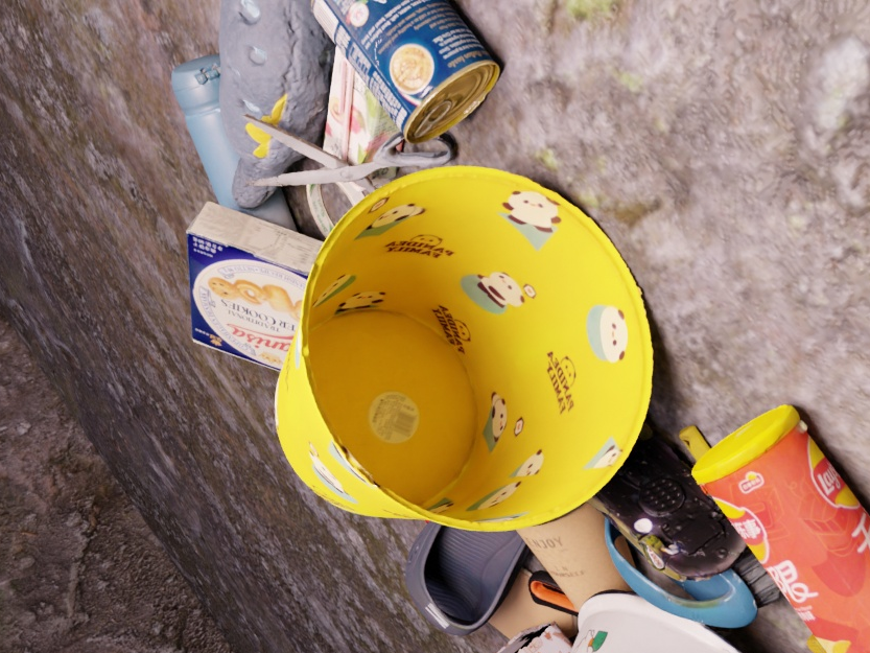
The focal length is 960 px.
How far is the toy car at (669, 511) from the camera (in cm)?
66.0
